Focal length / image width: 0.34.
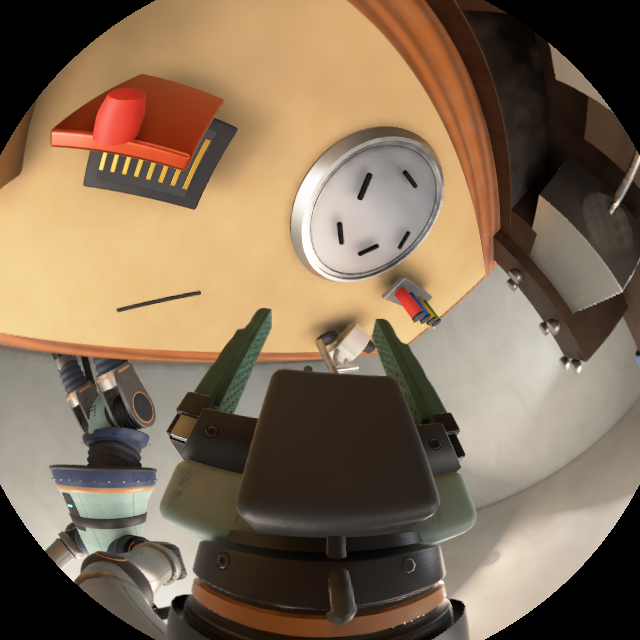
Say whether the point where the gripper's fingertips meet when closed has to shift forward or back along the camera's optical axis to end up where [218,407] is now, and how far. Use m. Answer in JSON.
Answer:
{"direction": "back", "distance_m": 0.095}

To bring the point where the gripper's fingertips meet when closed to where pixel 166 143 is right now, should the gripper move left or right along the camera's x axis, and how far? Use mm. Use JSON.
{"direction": "left", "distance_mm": 51}

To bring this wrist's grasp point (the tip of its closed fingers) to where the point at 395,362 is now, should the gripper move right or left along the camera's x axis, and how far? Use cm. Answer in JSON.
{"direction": "right", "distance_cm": 4.0}

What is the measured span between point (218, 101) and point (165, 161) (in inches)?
2.75

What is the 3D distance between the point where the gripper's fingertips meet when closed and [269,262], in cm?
14.4

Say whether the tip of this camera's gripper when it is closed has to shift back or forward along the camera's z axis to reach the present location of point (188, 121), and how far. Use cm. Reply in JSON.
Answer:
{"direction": "back", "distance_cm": 12.1}

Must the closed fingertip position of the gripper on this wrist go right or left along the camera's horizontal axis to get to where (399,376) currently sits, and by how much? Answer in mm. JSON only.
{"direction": "right", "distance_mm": 39}

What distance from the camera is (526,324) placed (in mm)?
1411

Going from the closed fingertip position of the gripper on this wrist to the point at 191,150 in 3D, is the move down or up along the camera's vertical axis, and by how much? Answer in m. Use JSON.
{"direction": "up", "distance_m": 0.058}

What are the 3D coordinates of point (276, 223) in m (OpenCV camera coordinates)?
(-0.049, -0.110, 0.227)

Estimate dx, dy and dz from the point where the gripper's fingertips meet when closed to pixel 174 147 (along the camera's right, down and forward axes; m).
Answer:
(-0.049, -0.057, -0.127)

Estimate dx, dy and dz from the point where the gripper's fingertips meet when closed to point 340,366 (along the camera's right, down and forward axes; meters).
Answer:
(0.037, 0.087, 0.242)

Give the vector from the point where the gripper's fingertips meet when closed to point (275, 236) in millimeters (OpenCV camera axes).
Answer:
(-55, -102, 72)

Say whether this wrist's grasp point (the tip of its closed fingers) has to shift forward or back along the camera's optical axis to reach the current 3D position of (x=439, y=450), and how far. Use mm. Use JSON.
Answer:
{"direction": "back", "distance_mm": 118}

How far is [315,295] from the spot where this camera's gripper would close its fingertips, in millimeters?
205

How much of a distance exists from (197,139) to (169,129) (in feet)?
0.040

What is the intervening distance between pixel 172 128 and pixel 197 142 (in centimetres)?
1.3

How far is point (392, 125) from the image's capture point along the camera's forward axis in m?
0.163

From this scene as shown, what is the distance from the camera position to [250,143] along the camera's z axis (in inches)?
5.56

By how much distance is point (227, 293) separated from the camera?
279 mm
